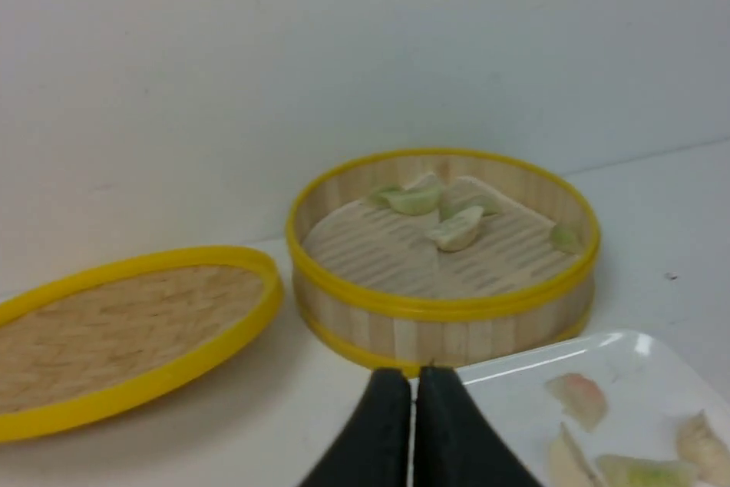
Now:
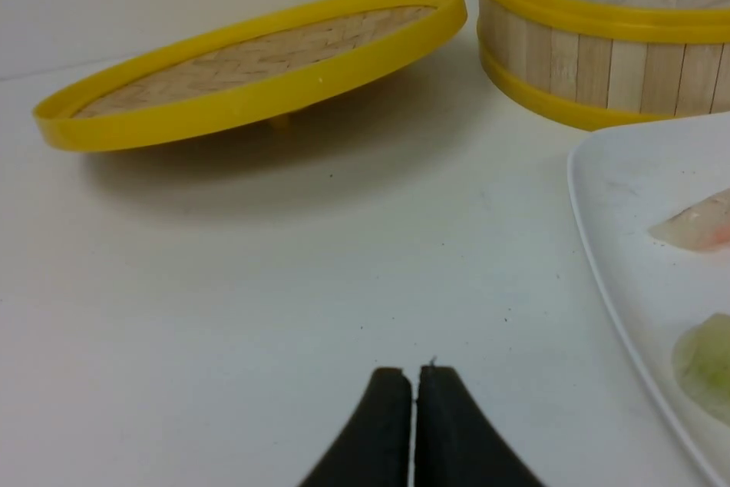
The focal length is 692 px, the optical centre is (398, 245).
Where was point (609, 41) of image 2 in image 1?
[390, 318]
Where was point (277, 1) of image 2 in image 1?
[116, 249]
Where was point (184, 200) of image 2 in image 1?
[37, 463]
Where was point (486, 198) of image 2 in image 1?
[305, 443]
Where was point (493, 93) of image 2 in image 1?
[309, 336]
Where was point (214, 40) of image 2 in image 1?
[58, 293]
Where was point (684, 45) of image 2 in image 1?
[442, 322]
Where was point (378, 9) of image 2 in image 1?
[209, 266]
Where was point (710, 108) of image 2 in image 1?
[466, 359]
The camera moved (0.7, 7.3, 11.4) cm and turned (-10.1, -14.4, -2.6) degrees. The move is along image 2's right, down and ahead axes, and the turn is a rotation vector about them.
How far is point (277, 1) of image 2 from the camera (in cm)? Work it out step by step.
Same point in image 1: (116, 249)
Lens distortion: small
Corrected for the turn = (116, 249) rotated by (10.1, 14.4, 2.6) degrees = (304, 121)
Shift in y = 121 - 1 = 120 px
Pixels from centre = 121 - 245 = -124 px
Depth = (focal length * move down - pixels from centre * move ahead) / shift = (692 * 7.3 - (-124) * 11.4) / 120 = (5051.6 - (-1413.6)) / 120 = 6465.2 / 120 = 53.9 cm
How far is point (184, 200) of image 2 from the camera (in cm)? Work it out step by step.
Same point in image 1: (37, 463)
Lens distortion: small
Corrected for the turn = (37, 463) rotated by (10.1, 14.4, 2.6) degrees = (239, 310)
Shift in y = 310 - 200 = 110 px
Pixels from centre = 310 - 245 = 65 px
Depth = (focal length * move down - pixels from centre * move ahead) / shift = (692 * 7.3 - 65 * 11.4) / 110 = (5051.6 - 741) / 110 = 4310.6 / 110 = 39.2 cm
